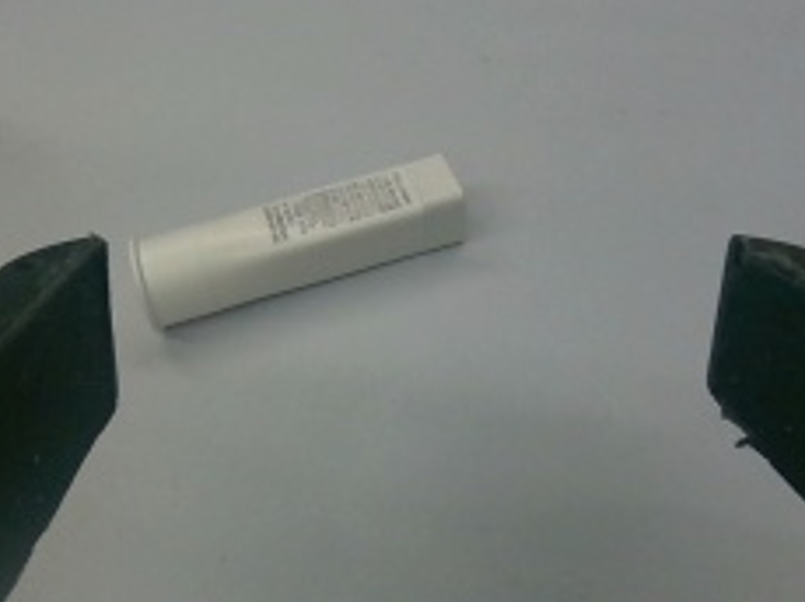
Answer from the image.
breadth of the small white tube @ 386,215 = 2.3 centimetres
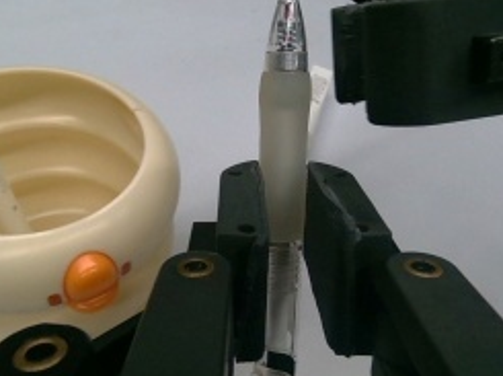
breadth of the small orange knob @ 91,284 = 1.5 centimetres
